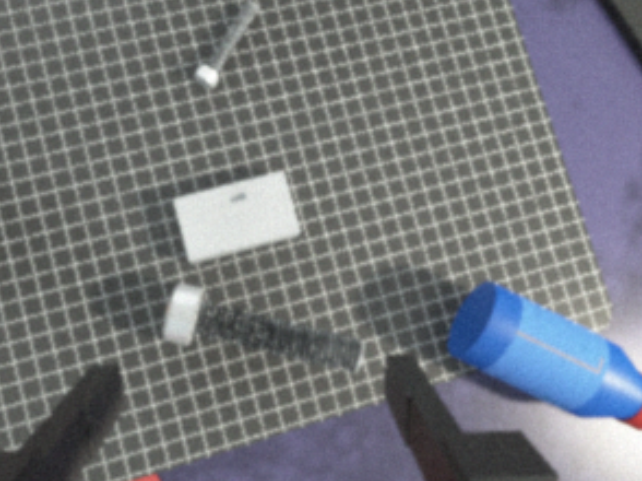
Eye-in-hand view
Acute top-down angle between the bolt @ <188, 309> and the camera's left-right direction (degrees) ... 13
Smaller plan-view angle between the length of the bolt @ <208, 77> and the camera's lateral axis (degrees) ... 61
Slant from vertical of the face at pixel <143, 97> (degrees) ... 90
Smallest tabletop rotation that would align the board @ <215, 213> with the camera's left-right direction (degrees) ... 16
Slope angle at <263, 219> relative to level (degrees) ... 0
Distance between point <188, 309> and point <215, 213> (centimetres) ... 5.6
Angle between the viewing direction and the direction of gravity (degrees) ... 12
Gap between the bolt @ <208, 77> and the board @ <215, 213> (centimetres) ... 6.1
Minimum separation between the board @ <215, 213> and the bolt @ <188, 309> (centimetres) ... 1.3
